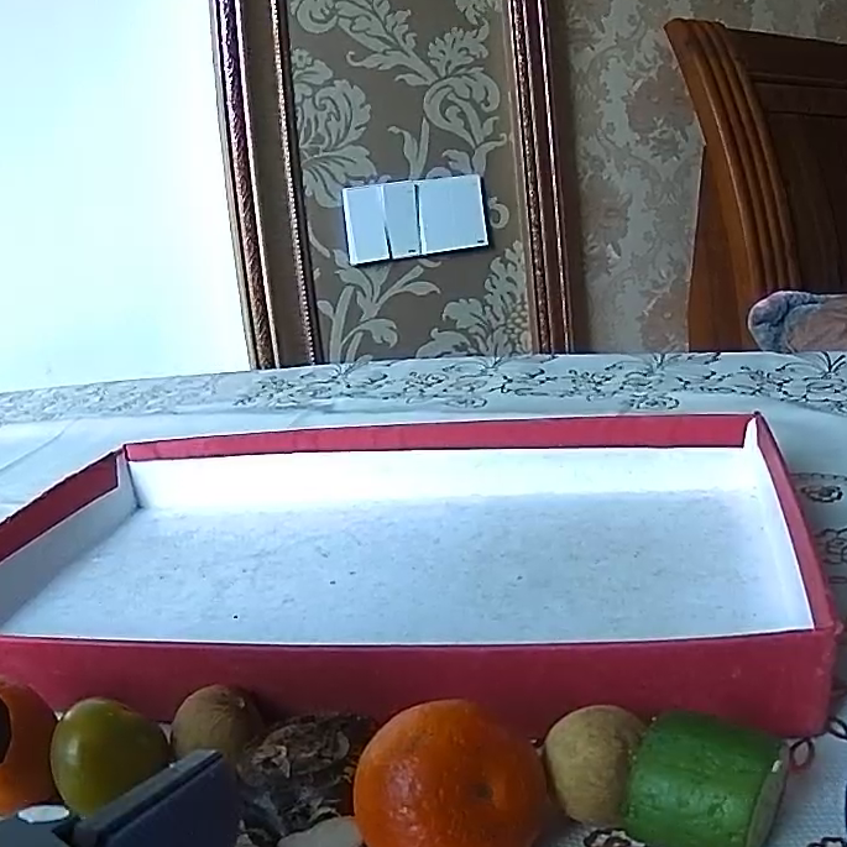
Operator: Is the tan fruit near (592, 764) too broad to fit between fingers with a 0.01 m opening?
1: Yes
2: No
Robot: 1
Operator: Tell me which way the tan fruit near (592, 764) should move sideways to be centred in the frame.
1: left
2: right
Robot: 1
